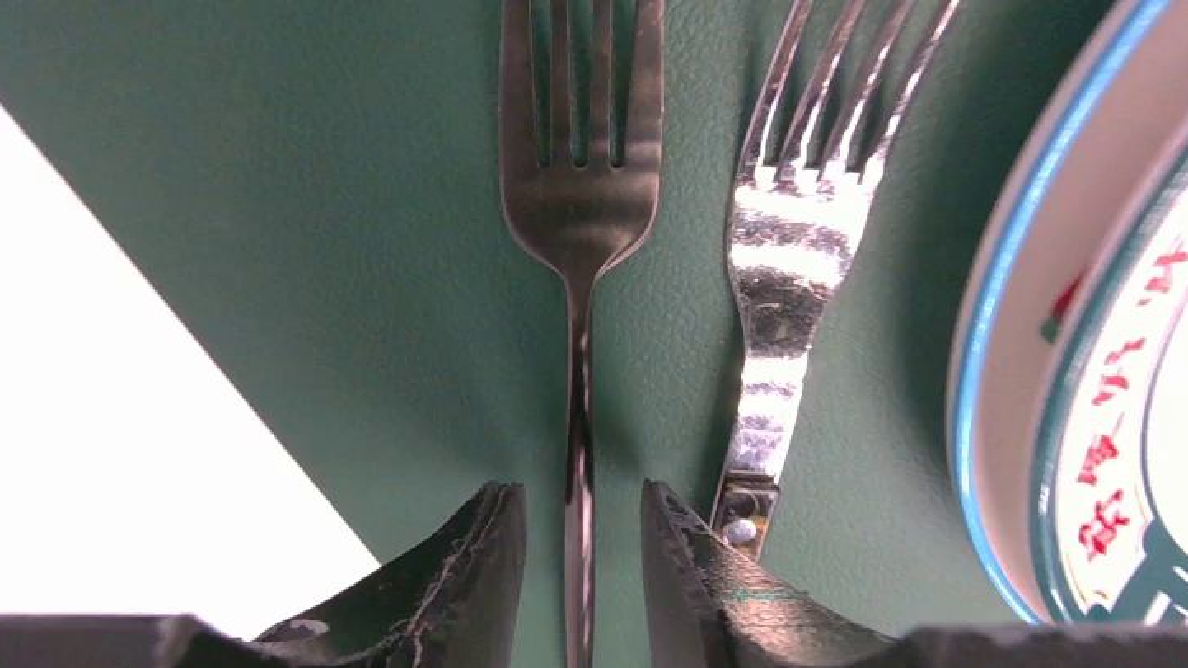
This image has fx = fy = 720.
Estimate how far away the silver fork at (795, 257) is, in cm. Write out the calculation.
True size ≈ 2.3 cm
Opposite edges: (726, 233), (844, 275)
Size in pixels = √((844 − 726)² + (275 − 233)²) = 125 px
Distance = focal length × true size ÷ size in pixels = 720 × 2.3 ÷ 125 = 13.2 cm
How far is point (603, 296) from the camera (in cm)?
13.5
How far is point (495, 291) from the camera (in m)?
0.136
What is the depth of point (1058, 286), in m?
0.107
